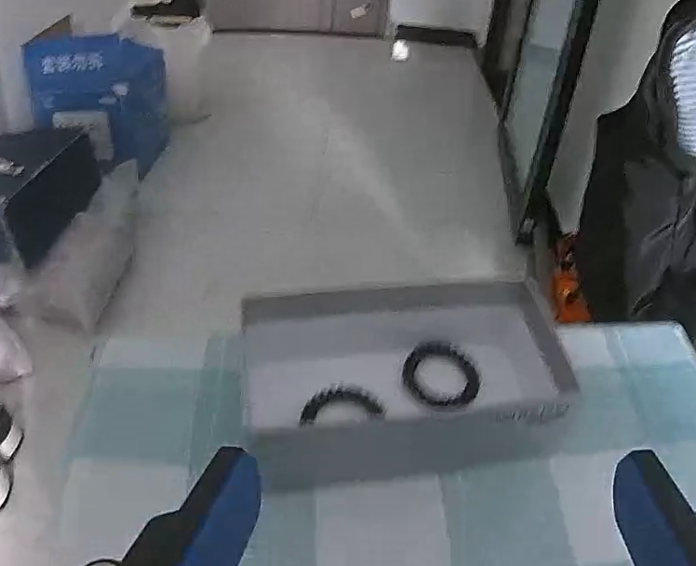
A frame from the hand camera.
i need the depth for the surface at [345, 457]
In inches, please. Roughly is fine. 11 inches.
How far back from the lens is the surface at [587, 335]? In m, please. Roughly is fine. 0.40 meters.
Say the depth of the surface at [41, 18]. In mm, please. 1178 millimeters.
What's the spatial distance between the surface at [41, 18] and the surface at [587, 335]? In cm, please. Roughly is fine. 143 centimeters.
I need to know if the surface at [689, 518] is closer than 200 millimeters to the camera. Yes.
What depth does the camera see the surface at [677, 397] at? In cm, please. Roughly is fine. 36 centimeters.
